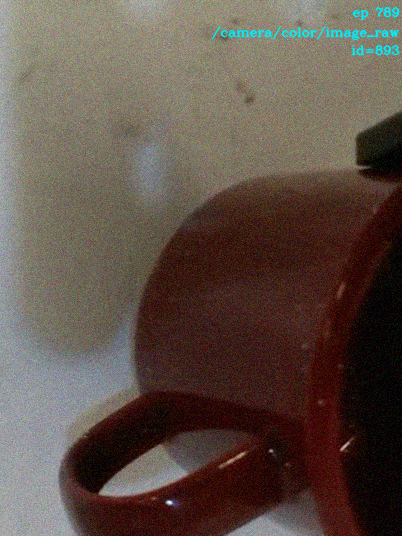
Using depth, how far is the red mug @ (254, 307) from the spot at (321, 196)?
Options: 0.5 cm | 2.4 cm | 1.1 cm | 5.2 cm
2.4 cm
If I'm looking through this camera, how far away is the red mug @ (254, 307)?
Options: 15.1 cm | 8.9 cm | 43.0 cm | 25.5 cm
15.1 cm
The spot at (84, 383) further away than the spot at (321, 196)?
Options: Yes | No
Yes
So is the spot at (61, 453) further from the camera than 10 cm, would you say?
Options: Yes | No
Yes
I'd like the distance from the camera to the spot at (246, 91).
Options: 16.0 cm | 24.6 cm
24.6 cm
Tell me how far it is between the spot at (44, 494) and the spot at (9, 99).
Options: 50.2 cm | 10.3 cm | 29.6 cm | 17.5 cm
10.3 cm
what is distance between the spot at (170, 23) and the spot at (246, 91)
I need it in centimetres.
2.6 cm
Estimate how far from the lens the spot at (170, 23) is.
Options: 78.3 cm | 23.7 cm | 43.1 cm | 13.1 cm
23.7 cm
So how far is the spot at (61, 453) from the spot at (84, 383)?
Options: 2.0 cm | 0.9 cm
2.0 cm
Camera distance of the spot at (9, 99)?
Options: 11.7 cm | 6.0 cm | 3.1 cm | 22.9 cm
22.9 cm
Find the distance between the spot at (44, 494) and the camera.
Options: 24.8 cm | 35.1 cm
24.8 cm
